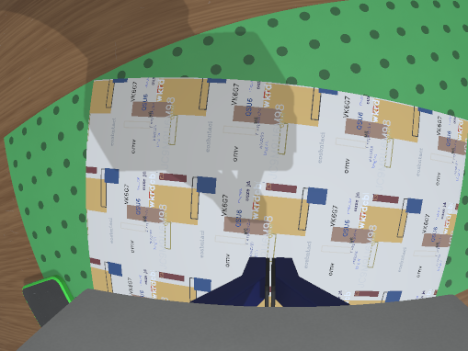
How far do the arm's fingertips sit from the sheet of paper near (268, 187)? 56 mm.
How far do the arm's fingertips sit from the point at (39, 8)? 319 mm.
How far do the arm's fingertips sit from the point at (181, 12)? 190 mm.
